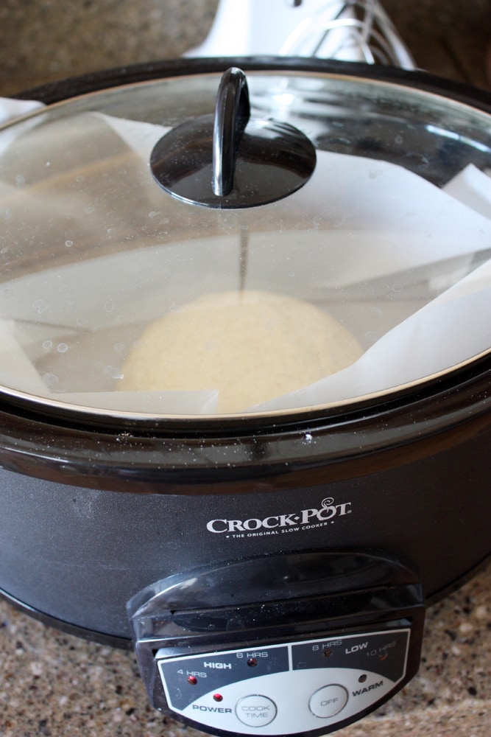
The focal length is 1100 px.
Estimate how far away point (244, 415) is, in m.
0.66
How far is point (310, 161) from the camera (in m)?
0.82
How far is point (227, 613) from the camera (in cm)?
71.6
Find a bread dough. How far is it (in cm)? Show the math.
Location: (239, 348)
Edge pixels: (126, 359), (354, 339)
Apparent span = sqrt((354 - 126)^2 + (359 - 339)^2) = 229 px
Physical span: about 15.0 cm
Depth = focal length * physical span / apparent span = 1100 * 15.0 / 229 = 72.1 cm
